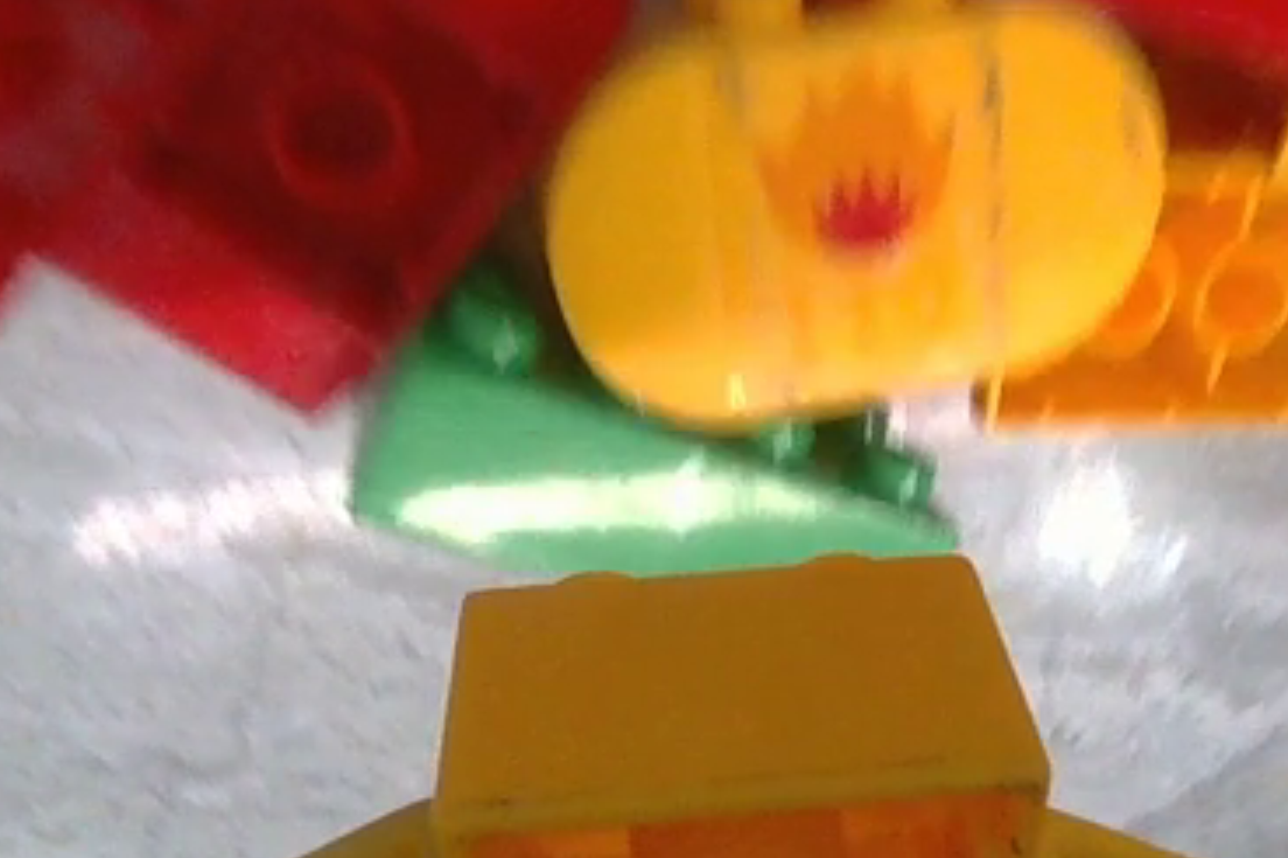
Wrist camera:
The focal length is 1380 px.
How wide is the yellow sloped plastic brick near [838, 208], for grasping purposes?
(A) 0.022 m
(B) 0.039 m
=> B
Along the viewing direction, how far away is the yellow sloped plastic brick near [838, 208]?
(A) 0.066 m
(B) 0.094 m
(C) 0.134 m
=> C
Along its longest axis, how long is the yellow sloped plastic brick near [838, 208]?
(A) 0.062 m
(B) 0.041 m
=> A
